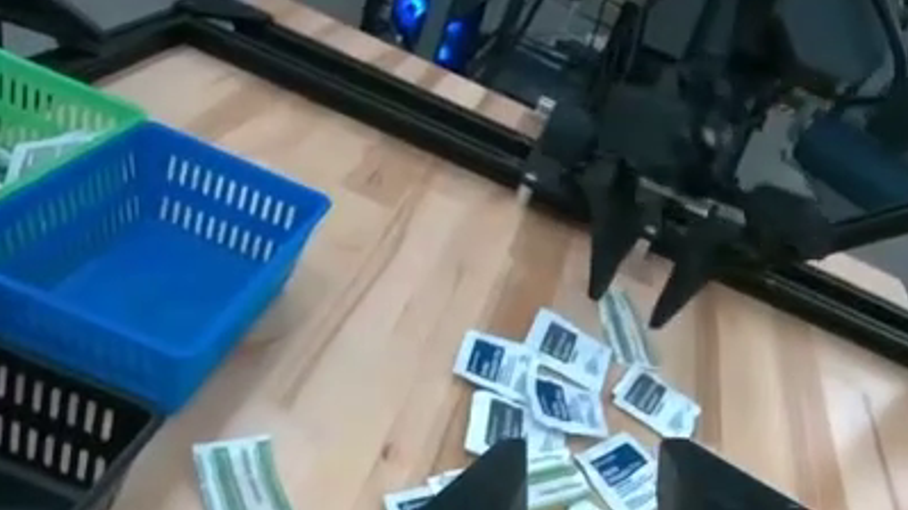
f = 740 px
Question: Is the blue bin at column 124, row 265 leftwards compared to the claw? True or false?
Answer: true

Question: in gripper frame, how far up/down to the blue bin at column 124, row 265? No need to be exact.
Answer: 4 cm down

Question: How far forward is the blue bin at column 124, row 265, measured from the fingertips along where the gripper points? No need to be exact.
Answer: 29 cm

